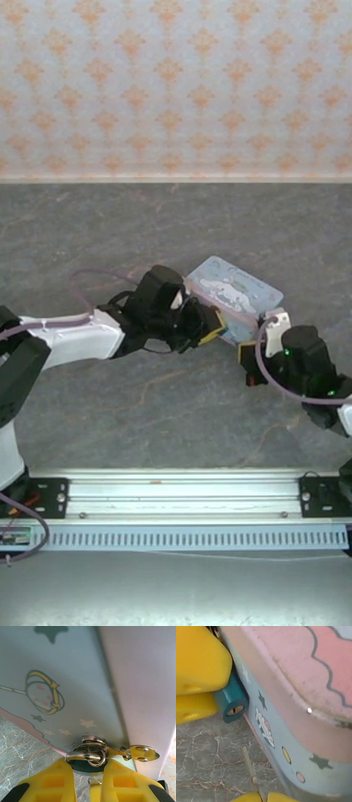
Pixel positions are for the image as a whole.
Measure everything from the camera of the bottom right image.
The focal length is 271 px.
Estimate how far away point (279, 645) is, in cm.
7.3
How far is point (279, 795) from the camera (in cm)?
8.8
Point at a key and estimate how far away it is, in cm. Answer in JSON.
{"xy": [246, 755], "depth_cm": 17.8}
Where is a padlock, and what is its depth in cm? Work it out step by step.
Pixel: (228, 703)
Endpoints: (217, 704), (244, 689)
Apparent size = sqrt((244 - 217)**2 + (704 - 689)**2) = 31 px
True size ~ 1.3 cm
Depth = focal length * true size / apparent size = 271 * 1.3 / 31 = 11.4 cm
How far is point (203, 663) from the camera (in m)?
0.097
